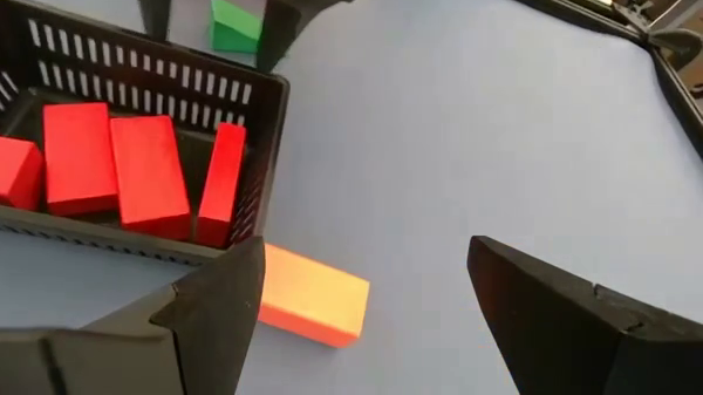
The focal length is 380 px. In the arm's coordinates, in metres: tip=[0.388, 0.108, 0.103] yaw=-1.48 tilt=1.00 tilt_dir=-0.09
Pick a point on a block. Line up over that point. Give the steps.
Block: pixel (313, 300)
Going straight down, the gripper lands at: (306, 322)
Offset right in the picture: about 0.003 m
Offset up in the picture: about 0.009 m
Picture right, in the arm's axes = (cos(yaw), sin(yaw)) = (cos(-1.48), sin(-1.48)) = (0.091, -0.996)
Picture up, in the arm's axes = (-sin(yaw), cos(yaw)) = (0.996, 0.091)
Move = offset right * picture right + offset up * picture up = 0.003 * (0.091, -0.996) + 0.009 * (0.996, 0.091) = (0.009, -0.002) m
Goal = tip + move = (0.388, 0.108) + (0.009, -0.002) = (0.397, 0.106) m
Length of the move = sqrt(0.009^2 + (-0.002)^2) = 0.009 m
Lined up before the move (within 0.02 m)? 0.009 < 0.02, so yes
